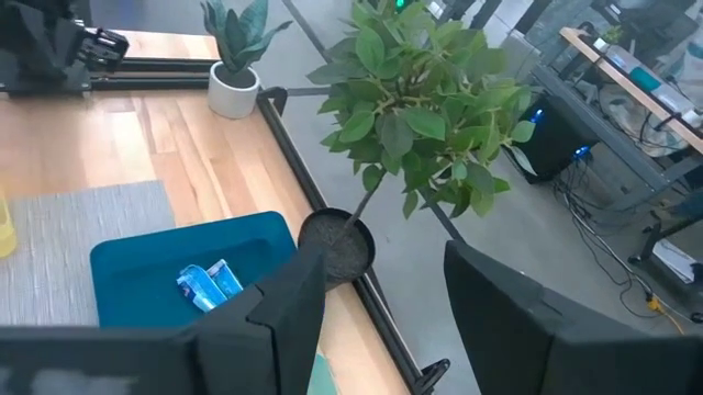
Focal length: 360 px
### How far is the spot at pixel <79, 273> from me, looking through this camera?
about 465 millimeters

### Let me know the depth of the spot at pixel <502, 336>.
about 70 millimeters

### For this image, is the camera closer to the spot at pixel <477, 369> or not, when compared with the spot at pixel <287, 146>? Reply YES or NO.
YES

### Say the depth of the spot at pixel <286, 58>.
about 2562 millimeters

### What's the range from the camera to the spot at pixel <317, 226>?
about 552 millimeters

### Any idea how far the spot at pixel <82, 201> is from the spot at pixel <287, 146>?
about 360 millimeters

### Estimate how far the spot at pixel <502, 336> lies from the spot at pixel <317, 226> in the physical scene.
about 488 millimeters

